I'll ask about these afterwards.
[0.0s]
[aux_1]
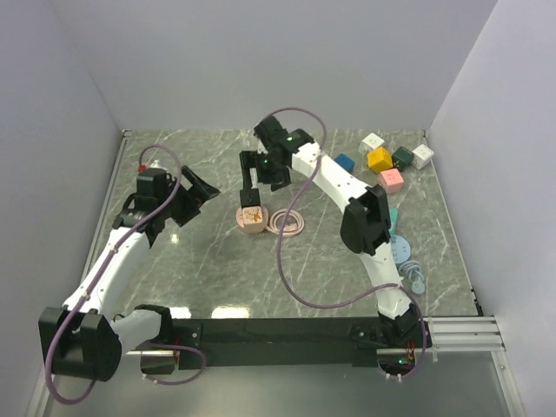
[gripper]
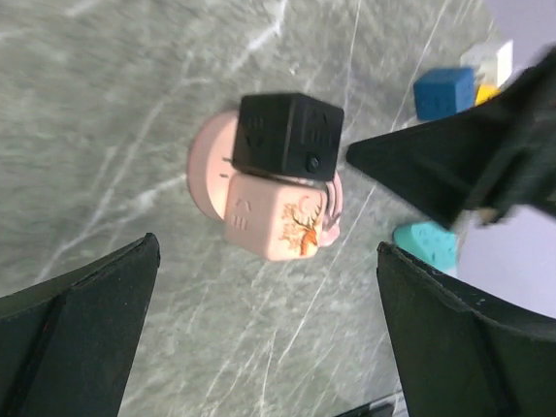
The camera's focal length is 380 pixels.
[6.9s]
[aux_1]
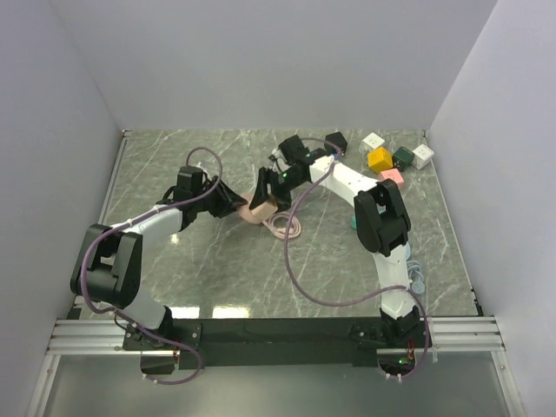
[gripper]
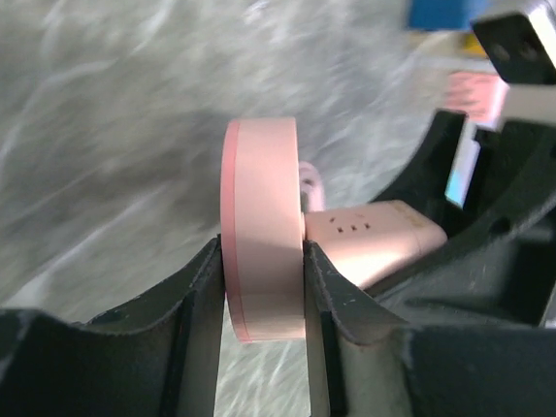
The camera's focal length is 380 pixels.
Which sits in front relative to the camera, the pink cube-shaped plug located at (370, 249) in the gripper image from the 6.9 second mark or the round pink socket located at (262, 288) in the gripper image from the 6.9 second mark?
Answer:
The round pink socket
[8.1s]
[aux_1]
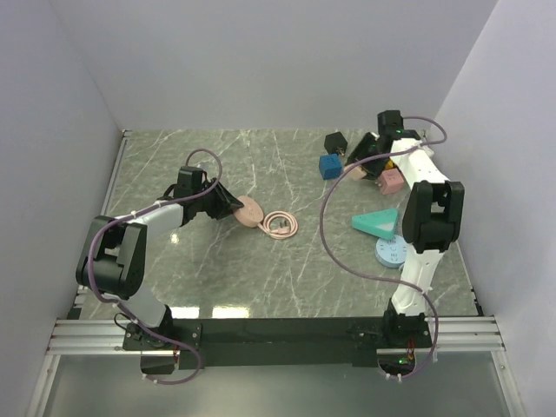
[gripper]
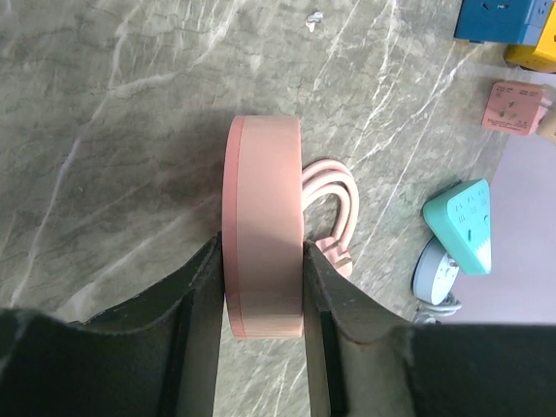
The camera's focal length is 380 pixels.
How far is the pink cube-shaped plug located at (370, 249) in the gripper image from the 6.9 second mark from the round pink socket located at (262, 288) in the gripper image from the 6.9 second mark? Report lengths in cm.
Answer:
About 5.2 centimeters
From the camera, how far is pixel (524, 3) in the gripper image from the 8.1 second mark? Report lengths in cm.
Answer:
About 30.6 centimeters
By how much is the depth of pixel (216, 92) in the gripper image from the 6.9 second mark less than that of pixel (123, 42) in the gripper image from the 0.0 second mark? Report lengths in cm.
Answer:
3.7 centimeters
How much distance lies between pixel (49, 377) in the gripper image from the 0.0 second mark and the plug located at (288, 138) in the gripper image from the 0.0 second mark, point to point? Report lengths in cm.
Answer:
About 20.2 centimeters
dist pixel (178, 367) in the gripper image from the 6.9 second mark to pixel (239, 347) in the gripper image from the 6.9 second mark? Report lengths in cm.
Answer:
About 24.8 centimeters
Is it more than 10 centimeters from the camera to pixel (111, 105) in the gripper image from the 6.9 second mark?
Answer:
Yes
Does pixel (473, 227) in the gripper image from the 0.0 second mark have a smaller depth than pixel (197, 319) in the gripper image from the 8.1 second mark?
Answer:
No
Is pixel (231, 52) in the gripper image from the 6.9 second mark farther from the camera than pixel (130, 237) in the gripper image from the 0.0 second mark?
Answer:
No
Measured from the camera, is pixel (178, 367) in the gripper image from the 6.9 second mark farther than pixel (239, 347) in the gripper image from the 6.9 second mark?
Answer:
No
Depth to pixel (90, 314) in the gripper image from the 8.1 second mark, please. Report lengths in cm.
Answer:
About 17.8 centimeters
